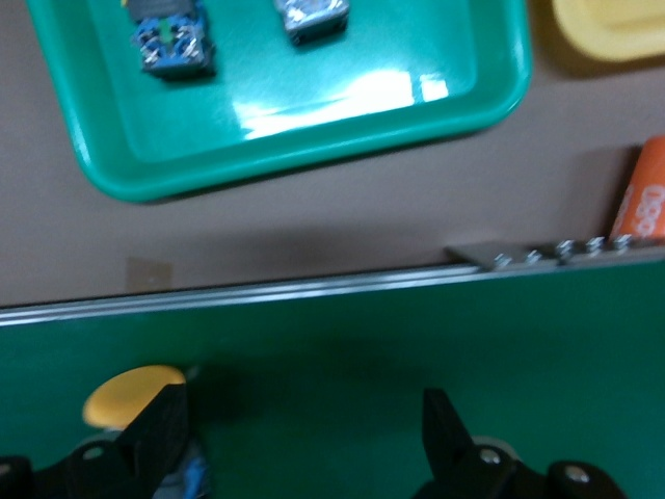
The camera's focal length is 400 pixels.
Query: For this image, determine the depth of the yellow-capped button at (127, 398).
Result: Roughly 16.8 cm
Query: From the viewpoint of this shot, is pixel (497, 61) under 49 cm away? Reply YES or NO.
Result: YES
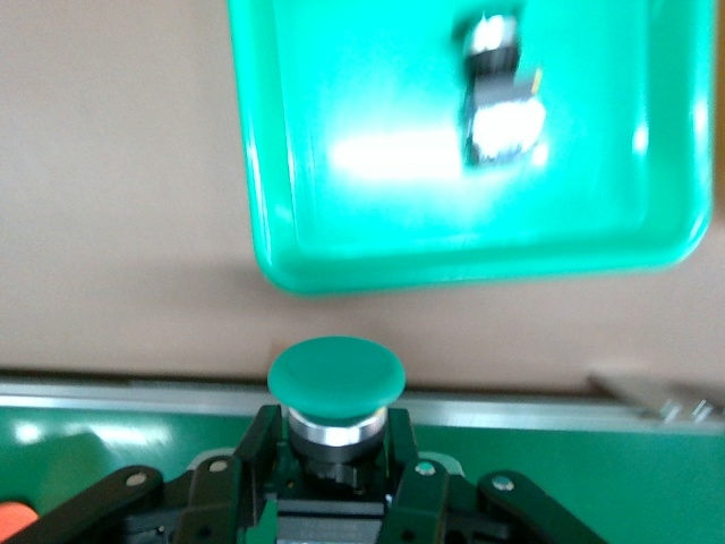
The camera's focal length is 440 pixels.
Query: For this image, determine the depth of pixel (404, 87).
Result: Roughly 25.9 cm
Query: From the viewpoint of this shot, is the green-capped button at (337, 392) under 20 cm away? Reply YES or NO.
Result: YES
